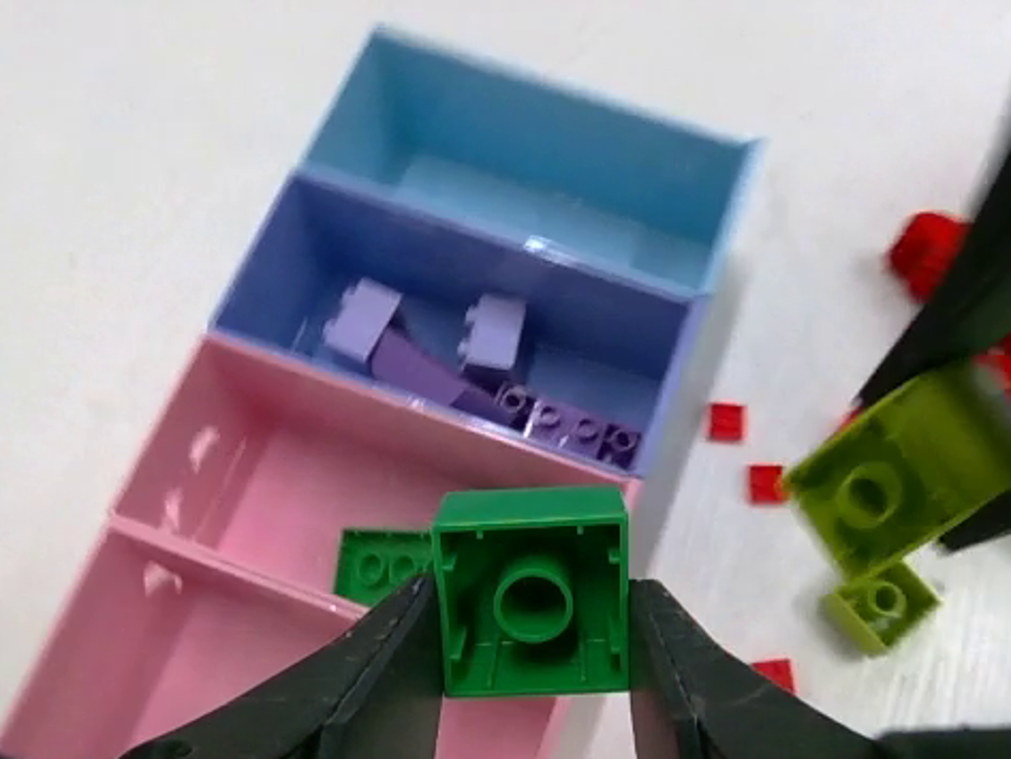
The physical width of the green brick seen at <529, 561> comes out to 3.1 cm.
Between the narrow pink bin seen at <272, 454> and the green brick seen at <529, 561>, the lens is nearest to the green brick.
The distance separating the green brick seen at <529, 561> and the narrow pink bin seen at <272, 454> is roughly 25.2 cm.
